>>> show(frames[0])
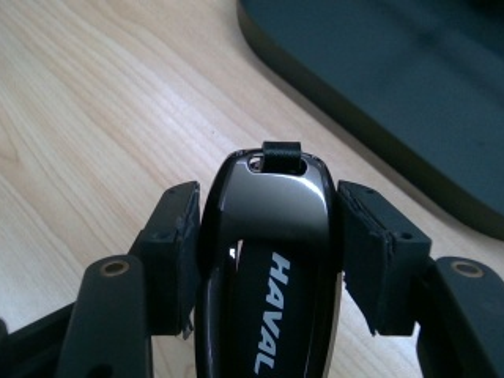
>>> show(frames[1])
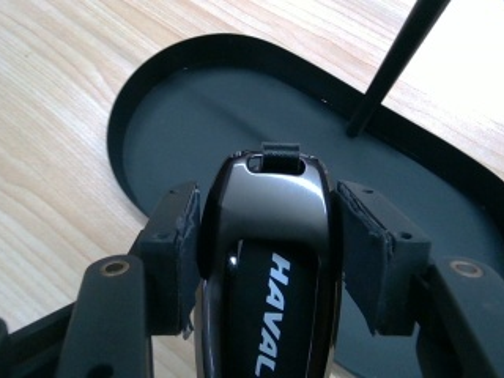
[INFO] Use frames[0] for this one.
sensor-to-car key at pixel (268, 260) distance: 3.2 inches
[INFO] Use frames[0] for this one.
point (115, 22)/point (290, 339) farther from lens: point (115, 22)
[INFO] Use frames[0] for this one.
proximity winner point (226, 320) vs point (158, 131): point (226, 320)
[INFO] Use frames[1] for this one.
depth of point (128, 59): 11.0 inches
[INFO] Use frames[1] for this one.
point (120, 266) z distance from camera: 2.6 inches
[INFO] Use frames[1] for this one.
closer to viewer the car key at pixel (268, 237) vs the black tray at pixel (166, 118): the car key
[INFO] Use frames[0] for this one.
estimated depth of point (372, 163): 8.6 inches
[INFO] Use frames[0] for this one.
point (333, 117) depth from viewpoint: 8.9 inches
